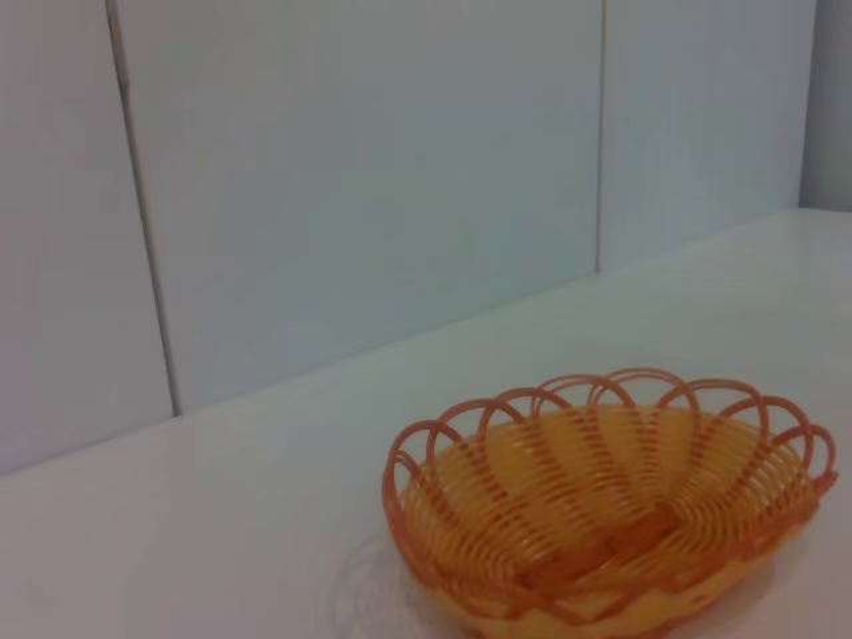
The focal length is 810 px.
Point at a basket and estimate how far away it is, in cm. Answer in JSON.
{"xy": [606, 511], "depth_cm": 32.8}
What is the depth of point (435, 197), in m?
0.550
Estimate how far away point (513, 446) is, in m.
0.332
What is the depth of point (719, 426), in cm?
34.8
